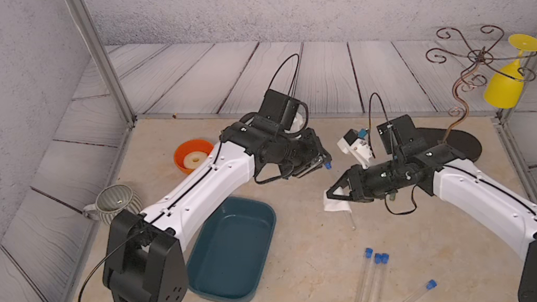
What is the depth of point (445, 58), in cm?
90.3
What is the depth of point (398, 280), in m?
0.903
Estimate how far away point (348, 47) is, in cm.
109.8
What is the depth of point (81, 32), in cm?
101.5
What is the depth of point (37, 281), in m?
0.834
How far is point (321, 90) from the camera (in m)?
1.207
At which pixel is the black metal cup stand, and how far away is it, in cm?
(478, 61), 92.0 cm
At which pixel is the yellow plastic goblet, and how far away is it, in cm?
(503, 89), 98.8 cm
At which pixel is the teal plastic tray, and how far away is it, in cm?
(229, 255), 94.0 cm
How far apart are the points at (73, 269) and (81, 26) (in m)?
0.602
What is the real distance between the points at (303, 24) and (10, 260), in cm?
83.0
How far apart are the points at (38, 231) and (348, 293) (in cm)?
67.5
